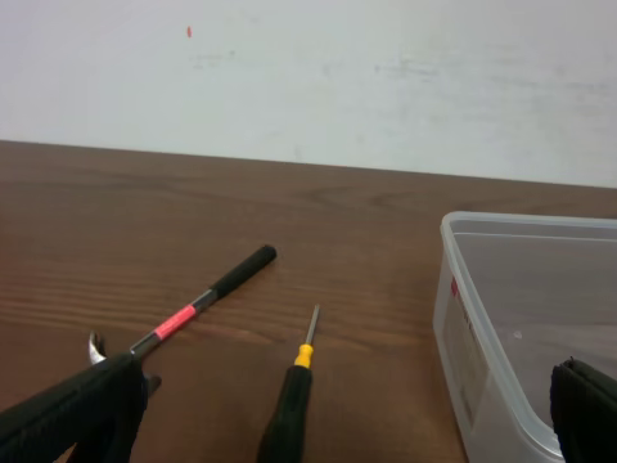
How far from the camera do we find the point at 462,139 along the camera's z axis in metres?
0.563

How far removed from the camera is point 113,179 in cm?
55.2

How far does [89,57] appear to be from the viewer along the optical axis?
572 millimetres

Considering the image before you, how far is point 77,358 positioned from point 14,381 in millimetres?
36

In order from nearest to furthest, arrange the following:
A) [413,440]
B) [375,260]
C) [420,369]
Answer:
1. [413,440]
2. [420,369]
3. [375,260]

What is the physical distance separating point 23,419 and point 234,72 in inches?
21.41

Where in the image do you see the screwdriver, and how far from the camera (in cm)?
(289, 399), 27.1 cm

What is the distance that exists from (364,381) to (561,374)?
0.219m

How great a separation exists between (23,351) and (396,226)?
0.352 meters

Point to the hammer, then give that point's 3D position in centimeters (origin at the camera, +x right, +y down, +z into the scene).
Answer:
(187, 313), at (-9.3, 6.4, 33.5)

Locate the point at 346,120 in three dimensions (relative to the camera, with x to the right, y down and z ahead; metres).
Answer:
(0.053, -0.151, 0.567)

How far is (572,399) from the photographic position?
81 mm

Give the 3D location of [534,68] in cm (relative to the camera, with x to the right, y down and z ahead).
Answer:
(28.7, -20.8, 50.3)

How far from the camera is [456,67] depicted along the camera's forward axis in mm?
513

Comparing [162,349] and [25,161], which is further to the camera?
[25,161]

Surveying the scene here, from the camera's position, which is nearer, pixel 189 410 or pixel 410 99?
pixel 189 410

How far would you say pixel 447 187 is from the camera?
0.563 meters

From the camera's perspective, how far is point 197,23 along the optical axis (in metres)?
0.532

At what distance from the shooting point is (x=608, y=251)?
0.303 metres
